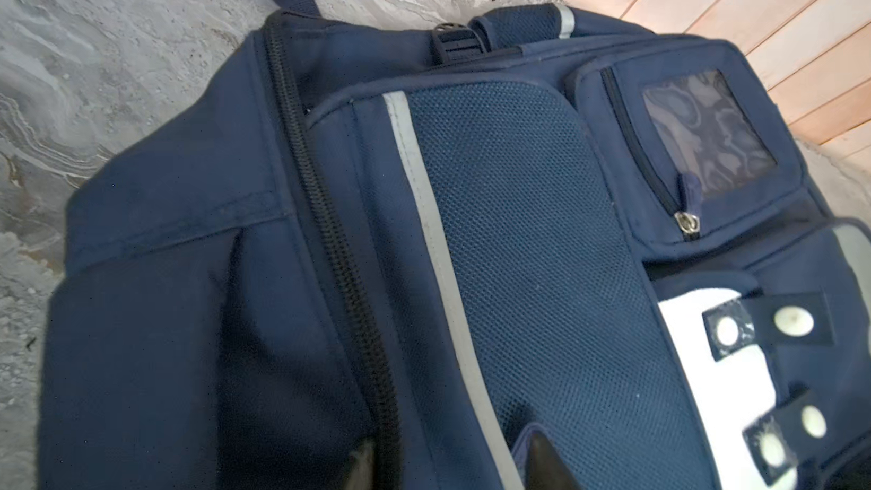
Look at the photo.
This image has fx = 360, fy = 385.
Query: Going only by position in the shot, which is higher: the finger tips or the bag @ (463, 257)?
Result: the bag @ (463, 257)
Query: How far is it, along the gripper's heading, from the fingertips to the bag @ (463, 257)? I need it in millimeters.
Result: 57 mm
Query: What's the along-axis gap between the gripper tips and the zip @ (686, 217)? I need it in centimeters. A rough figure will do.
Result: 13 cm
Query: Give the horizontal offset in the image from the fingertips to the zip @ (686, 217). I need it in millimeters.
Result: 139 mm to the right
